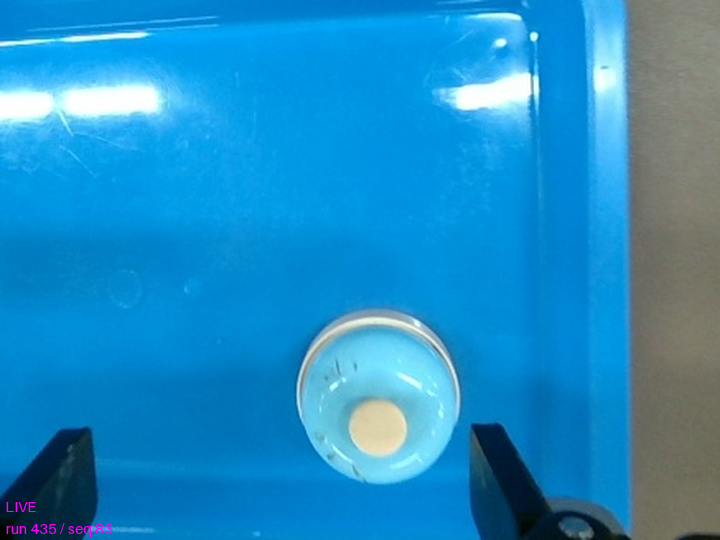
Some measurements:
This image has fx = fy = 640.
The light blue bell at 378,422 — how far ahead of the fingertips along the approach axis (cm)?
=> Looks like 5.3 centimetres.
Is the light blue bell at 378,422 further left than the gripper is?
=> No
